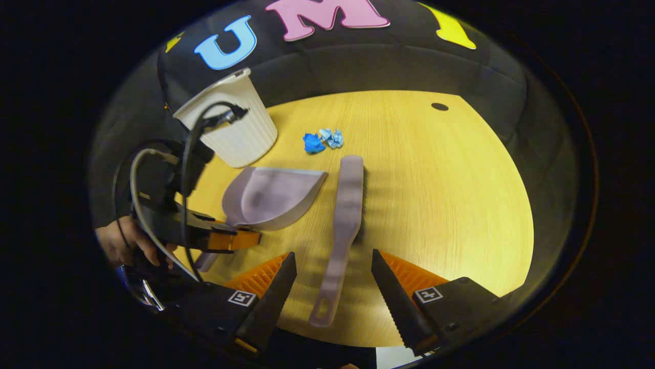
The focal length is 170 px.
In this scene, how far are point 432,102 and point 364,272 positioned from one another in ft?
1.647

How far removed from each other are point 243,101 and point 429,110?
0.433 m

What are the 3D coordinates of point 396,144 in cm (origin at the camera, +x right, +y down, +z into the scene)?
(13.3, -9.7, 29.0)

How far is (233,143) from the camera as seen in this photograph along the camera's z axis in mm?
290

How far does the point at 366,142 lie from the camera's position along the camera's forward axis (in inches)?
12.22

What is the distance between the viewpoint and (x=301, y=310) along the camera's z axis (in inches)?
6.54

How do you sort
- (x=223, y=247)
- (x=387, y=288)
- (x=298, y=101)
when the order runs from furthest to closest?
(x=298, y=101) → (x=223, y=247) → (x=387, y=288)

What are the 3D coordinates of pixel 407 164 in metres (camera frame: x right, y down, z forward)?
(0.139, -0.048, 0.260)

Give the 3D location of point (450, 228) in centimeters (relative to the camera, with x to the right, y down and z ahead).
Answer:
(17.5, 6.4, 17.9)

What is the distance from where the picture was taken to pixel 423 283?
0.253 feet

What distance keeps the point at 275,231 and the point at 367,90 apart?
0.535 m

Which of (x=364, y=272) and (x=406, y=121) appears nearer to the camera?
(x=364, y=272)

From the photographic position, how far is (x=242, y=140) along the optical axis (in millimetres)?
295

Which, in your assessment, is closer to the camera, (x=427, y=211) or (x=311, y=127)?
(x=427, y=211)

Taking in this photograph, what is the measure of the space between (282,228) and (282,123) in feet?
1.163

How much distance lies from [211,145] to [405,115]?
455 mm

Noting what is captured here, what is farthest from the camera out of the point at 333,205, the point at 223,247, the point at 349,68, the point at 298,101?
the point at 298,101

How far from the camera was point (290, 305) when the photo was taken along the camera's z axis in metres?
0.174

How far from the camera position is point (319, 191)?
0.894 feet

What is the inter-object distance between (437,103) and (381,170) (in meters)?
0.333

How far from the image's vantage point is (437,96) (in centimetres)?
34.9

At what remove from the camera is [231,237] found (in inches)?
7.04

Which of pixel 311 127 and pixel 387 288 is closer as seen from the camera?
pixel 387 288
